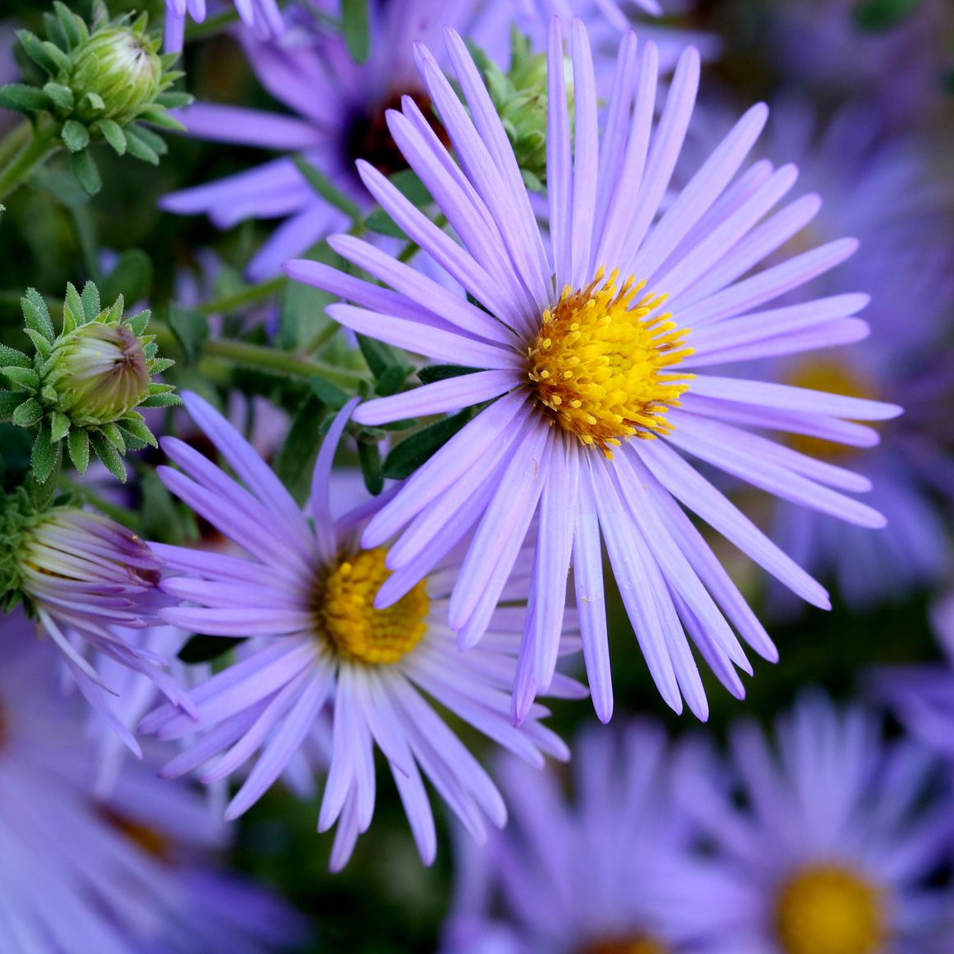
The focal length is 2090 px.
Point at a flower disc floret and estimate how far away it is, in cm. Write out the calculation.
Pixel: (609, 363)
Opposite edges: (599, 272), (609, 457)
Apparent size = sqrt((609 - 599)**2 + (457 - 272)**2) = 185 px
Real size ~ 1.1 cm
Distance = focal length * real size / apparent size = 2090 * 1.1 / 185 = 12.4 cm
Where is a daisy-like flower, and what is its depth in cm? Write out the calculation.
Pixel: (603, 367)
Opposite edges: (556, 21), (677, 708)
Apparent size = sqrt((677 - 556)**2 + (708 - 21)**2) = 698 px
Real size ~ 3.9 cm
Distance = focal length * real size / apparent size = 2090 * 3.9 / 698 = 11.7 cm
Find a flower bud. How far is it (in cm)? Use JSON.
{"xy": [83, 382], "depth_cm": 10.6}
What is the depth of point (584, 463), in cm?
12.0
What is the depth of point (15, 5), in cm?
14.6
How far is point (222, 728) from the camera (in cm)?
11.4
